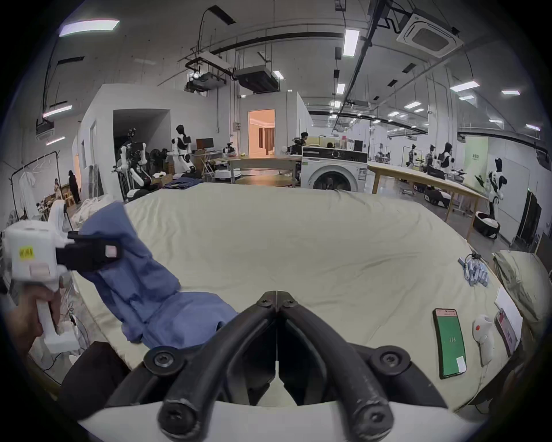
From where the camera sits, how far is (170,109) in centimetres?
354.9

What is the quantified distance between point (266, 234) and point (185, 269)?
264 millimetres

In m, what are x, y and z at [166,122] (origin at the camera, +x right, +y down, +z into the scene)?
(-3.402, -3.065, 3.726)

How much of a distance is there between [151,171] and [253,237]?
5.133 meters

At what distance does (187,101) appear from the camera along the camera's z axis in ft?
13.119

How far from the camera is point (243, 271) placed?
0.361 m

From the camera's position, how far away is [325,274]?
0.349 metres

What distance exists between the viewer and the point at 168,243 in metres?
0.447

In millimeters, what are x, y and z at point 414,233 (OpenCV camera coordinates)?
(549, 48, 498)

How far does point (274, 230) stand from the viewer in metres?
0.539

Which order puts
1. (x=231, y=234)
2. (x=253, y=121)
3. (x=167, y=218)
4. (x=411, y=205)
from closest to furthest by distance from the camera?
(x=231, y=234)
(x=167, y=218)
(x=411, y=205)
(x=253, y=121)

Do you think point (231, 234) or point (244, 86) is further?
point (244, 86)

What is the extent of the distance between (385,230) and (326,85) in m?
8.683

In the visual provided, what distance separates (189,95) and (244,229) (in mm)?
6229

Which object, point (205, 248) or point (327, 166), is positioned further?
point (327, 166)

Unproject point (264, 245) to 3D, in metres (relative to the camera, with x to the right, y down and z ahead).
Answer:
(-0.033, 0.069, 0.456)

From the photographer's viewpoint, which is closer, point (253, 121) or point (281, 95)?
point (281, 95)

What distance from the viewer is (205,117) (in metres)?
4.946

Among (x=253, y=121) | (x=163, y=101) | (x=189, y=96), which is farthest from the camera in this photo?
(x=253, y=121)

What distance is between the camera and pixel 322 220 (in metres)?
0.598

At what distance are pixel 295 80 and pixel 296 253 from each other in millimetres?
9036

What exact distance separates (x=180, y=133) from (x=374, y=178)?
4020mm

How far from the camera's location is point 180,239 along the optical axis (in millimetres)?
473
